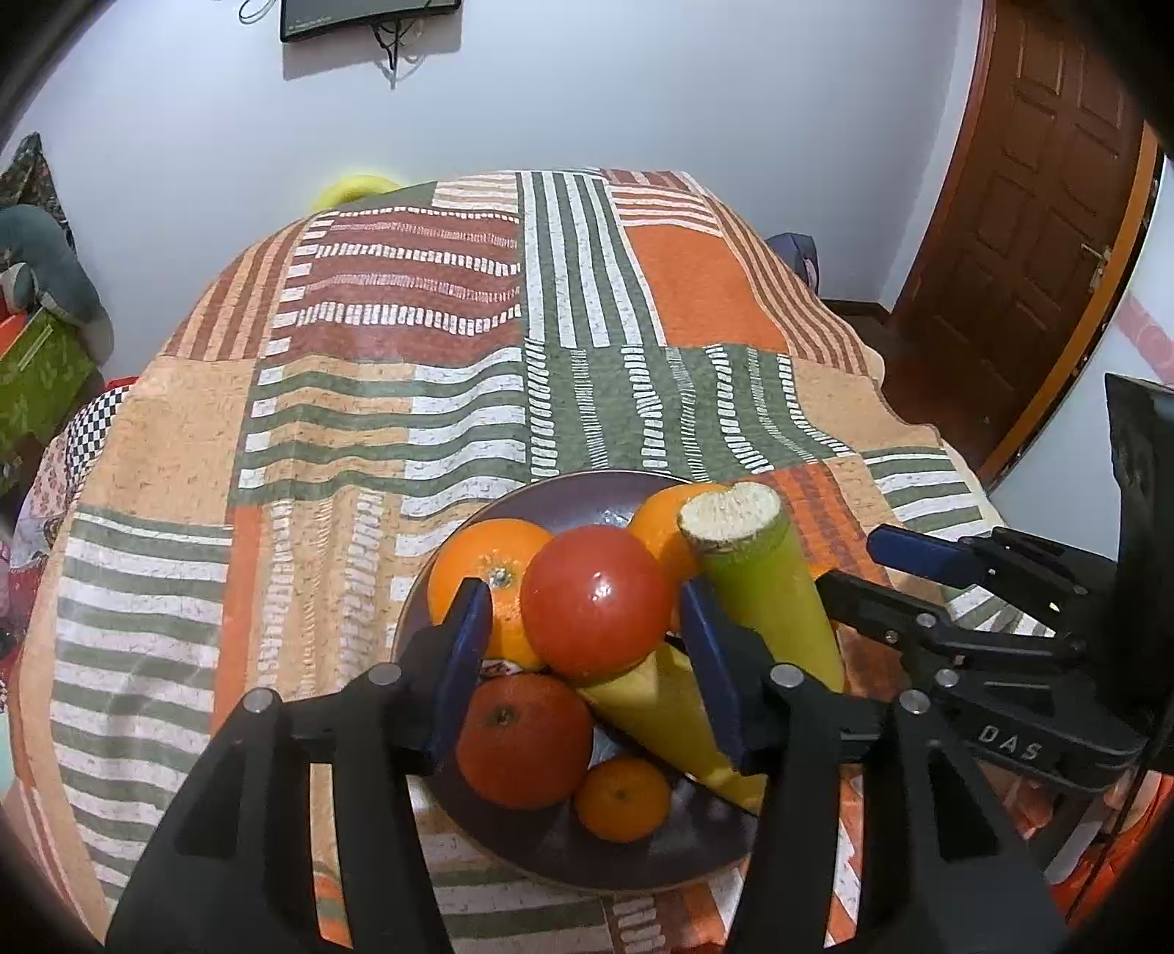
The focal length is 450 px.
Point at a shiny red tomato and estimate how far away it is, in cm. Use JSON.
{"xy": [596, 601], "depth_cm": 12.3}
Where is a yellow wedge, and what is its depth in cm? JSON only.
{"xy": [660, 715], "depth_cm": 13.6}
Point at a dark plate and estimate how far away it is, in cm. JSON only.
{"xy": [441, 800], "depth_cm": 12.6}
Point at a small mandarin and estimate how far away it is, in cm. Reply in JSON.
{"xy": [621, 798], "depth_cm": 12.3}
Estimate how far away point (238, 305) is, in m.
0.251
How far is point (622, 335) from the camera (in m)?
0.317
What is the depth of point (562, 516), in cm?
20.9
